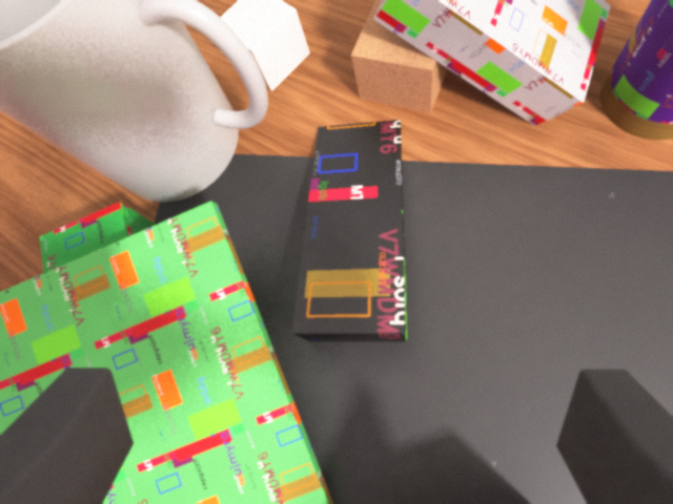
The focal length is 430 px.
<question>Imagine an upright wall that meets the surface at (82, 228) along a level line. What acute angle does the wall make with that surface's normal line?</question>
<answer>0°</answer>
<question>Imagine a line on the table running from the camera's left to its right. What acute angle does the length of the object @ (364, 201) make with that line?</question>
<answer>89°</answer>
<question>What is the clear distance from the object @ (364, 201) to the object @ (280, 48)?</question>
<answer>4.6 cm</answer>
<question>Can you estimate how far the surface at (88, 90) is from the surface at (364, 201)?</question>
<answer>13.7 cm</answer>
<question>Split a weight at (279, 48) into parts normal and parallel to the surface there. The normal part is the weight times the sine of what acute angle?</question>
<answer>0°</answer>
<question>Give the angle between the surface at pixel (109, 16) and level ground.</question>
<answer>89°</answer>
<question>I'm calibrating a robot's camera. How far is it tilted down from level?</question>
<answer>69°</answer>
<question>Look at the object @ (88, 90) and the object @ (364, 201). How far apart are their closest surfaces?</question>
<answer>3.7 cm</answer>
